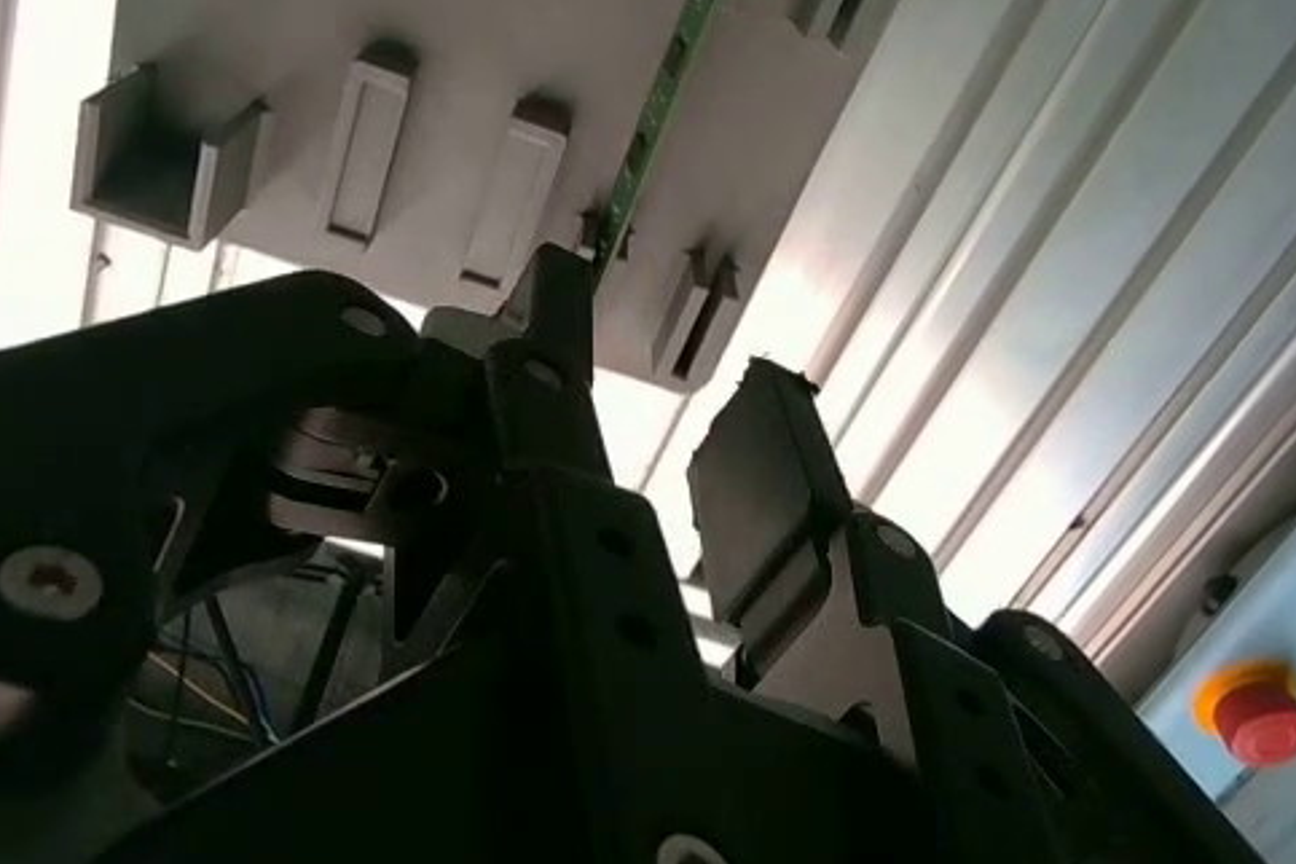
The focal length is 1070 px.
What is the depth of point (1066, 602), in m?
0.412
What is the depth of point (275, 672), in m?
1.545
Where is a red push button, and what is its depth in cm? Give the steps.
Position in the image: (1265, 725)
Endpoints: (1245, 683), (1285, 762)
Apparent span = √((1285 − 1245)² + (762 − 683)²) = 89 px
Actual span ≈ 3.0 cm
Depth = focal length × actual span ÷ apparent span = 1070 × 3.0 ÷ 89 = 36.1 cm
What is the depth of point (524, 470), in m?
0.102
